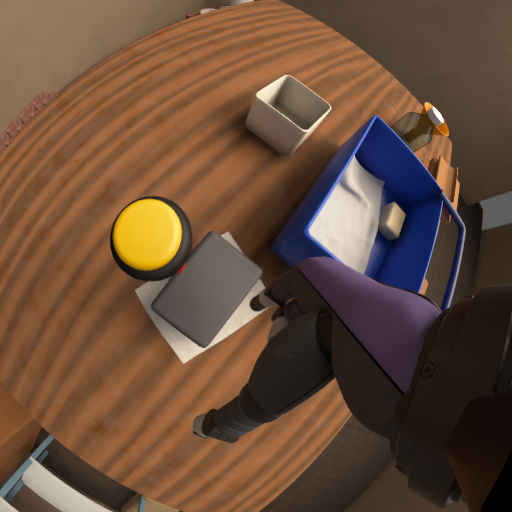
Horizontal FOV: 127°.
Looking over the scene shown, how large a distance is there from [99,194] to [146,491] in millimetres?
593

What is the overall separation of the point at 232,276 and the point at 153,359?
192 millimetres

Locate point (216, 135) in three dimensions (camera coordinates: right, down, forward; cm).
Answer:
(-7.3, -22.4, 38.5)

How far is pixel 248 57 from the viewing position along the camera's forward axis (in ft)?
1.43

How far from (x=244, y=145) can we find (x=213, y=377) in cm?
40.8

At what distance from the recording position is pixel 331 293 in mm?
86

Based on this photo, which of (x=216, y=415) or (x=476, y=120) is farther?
(x=476, y=120)

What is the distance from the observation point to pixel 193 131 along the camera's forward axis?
375 millimetres

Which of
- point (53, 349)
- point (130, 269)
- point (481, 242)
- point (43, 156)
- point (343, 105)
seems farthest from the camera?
point (481, 242)

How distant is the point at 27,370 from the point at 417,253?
758mm

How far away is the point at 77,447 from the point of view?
239mm

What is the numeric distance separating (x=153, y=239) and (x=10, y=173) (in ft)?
1.79

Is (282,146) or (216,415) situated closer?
(216,415)

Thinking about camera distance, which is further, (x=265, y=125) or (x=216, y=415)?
(x=265, y=125)

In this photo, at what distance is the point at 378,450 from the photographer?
1235mm

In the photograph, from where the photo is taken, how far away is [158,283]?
0.33 meters

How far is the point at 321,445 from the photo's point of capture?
1.176 ft

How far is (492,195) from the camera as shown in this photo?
1513 millimetres

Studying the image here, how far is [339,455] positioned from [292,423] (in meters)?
1.48

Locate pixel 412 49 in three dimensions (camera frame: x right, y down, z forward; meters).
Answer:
(1.338, -1.766, 1.072)

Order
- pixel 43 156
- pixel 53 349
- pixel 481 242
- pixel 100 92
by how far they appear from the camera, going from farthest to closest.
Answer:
1. pixel 481 242
2. pixel 100 92
3. pixel 43 156
4. pixel 53 349

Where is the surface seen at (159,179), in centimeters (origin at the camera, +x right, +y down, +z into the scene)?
(-16.2, -12.8, 35.0)

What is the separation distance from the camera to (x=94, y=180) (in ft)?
1.05
